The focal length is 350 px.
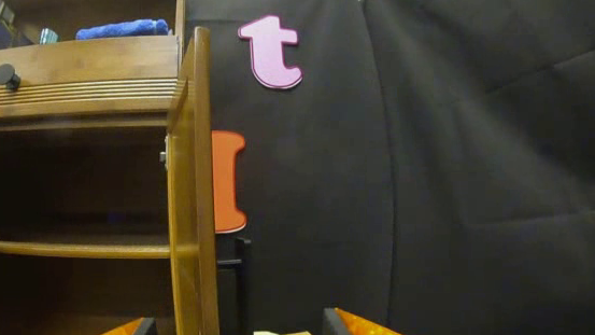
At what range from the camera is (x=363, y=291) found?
1035 millimetres

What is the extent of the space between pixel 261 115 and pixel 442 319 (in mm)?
884

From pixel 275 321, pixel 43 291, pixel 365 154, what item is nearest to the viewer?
pixel 43 291

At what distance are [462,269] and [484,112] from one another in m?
0.471

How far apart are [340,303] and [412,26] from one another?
1.081m

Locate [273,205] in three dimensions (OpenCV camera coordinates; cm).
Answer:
(-7.0, 12.9, 103.2)

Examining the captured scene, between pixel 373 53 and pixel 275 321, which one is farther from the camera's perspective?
pixel 373 53

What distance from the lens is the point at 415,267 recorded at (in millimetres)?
973

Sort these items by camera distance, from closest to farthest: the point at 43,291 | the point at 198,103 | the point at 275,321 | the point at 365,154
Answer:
the point at 198,103
the point at 43,291
the point at 275,321
the point at 365,154

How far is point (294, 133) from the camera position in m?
1.083

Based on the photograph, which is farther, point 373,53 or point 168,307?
point 373,53

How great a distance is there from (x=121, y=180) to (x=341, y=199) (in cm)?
66.0

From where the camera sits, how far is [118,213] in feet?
2.546

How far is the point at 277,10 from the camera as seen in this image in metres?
1.166

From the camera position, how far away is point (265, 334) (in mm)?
761

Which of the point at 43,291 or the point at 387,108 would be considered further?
the point at 387,108

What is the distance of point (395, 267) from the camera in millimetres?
1047

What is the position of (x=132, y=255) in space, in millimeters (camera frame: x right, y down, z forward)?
(-244, 153, 458)

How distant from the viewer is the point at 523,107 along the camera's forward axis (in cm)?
71.3

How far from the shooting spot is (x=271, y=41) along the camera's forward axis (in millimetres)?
1110

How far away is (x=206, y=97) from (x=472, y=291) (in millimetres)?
868

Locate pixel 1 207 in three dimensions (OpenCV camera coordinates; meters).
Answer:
(-0.786, 0.123, 0.664)

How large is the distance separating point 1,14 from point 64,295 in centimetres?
100.9
